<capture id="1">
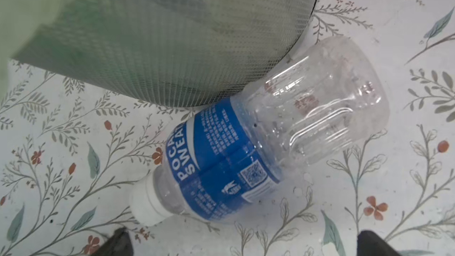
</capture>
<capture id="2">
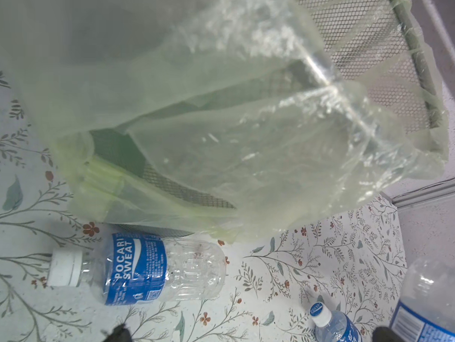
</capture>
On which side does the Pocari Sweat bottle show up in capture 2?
left
